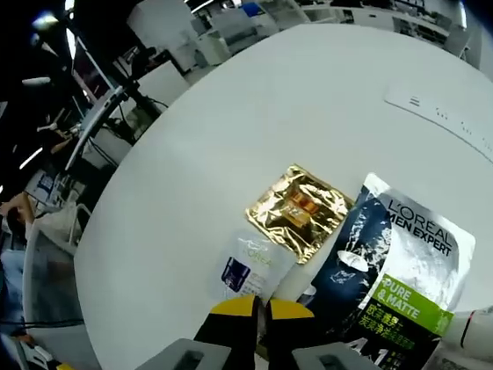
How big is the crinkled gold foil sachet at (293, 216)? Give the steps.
Actual span ≈ 6.3 cm
Edges: (272, 241), (323, 182)
Span in pixels = √((323 − 272)² + (241 − 182)²) = 78 px
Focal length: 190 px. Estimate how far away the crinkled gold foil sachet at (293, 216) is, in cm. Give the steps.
Depth = focal length × actual span / span in pixels = 190 × 6.3 / 78 = 15.3 cm
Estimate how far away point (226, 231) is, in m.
0.160
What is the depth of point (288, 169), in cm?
16.5
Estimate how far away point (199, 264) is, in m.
0.155
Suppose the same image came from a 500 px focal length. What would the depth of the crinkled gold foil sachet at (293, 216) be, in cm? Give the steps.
Depth = focal length × actual span / span in pixels = 500 × 6.3 / 78 = 40.4 cm
